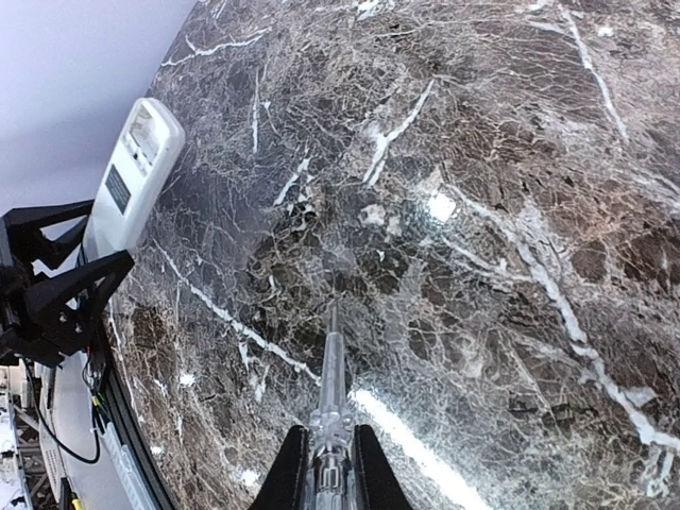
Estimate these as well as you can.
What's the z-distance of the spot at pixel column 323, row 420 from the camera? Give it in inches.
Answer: 3.6 in
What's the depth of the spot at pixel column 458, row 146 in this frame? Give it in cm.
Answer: 16.7 cm
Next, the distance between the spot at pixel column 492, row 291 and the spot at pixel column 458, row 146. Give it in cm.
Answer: 7.3 cm
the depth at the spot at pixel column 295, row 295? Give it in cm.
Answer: 21.9 cm
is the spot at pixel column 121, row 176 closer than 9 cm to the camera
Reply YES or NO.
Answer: NO
